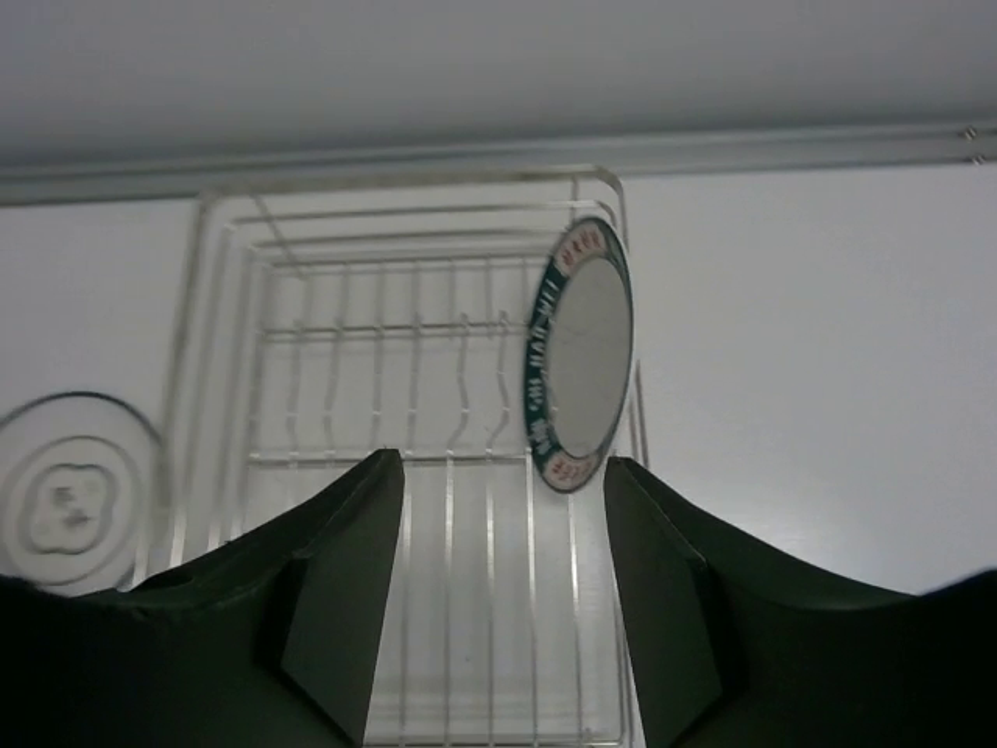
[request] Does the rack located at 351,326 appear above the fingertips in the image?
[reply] Yes.
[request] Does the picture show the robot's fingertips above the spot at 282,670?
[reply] Yes.
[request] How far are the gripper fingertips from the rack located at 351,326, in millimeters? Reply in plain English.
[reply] The gap from the gripper tips to the rack located at 351,326 is around 406 mm.
